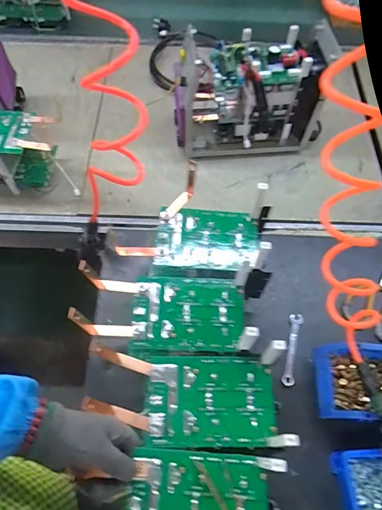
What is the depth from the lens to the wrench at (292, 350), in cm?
63.2
